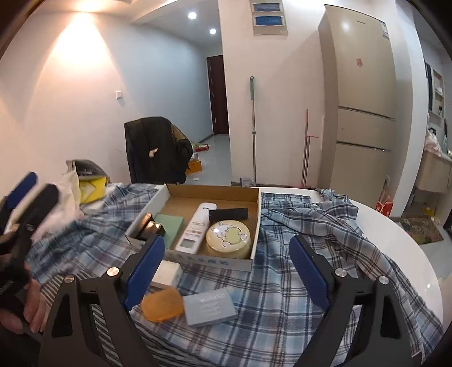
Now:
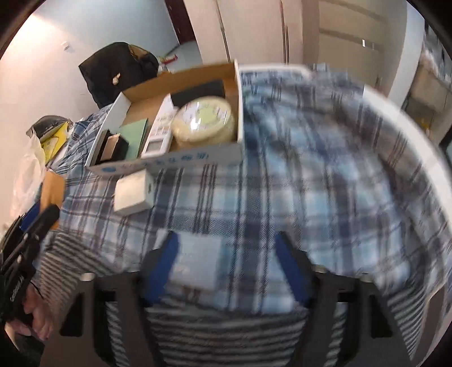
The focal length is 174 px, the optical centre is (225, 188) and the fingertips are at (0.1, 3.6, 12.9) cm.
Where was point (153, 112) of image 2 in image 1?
[189, 213]
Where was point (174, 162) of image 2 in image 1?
[201, 261]
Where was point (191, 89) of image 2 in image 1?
[224, 210]
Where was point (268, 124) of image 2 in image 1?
[274, 245]
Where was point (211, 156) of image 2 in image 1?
[229, 265]
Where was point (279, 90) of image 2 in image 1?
[288, 216]
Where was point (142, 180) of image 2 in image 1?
[174, 270]
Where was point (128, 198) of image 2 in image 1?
[158, 277]
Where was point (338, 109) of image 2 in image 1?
[330, 235]
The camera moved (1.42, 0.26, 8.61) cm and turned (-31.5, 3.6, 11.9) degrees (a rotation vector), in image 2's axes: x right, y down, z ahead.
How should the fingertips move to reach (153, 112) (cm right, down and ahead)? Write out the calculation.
Match in image 1: (189, 213)
Lens distortion: too large to triangulate
Depth ≈ 27.0 cm
Right of the camera ≈ -12.8 cm
Down from the camera ≈ -13.6 cm
From the fingertips = (right, down, depth) − fingertips = (-12.8, -13.6, 27.0) − (0.1, 3.6, 12.9) = (-12.9, -17.2, 14.1) cm
If I closed now, would that point be between the fingertips? no
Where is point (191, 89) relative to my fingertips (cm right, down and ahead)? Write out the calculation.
Match in image 1: (224, 210)
Lens distortion: too large to triangulate
Depth ≈ 19.0 cm
Right of the camera ≈ -4.2 cm
Down from the camera ≈ -12.4 cm
From the fingertips = (right, down, depth) − fingertips = (-4.2, -12.4, 19.0) − (0.1, 3.6, 12.9) = (-4.3, -16.0, 6.1) cm
If I closed now, would that point be between the fingertips? no
